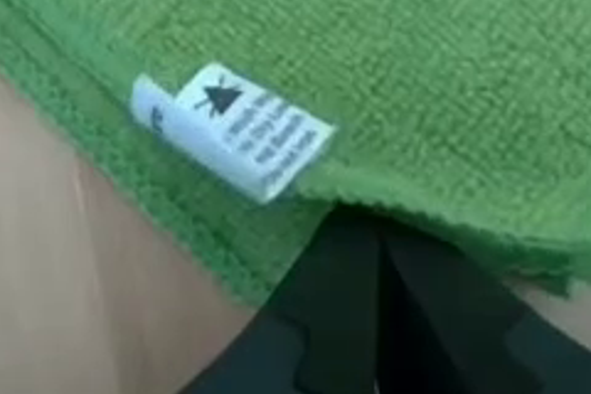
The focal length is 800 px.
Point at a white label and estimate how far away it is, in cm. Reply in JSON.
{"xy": [232, 129], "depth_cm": 10.5}
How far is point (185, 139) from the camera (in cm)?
10.6
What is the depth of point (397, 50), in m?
0.113
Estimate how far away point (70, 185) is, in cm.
11.1
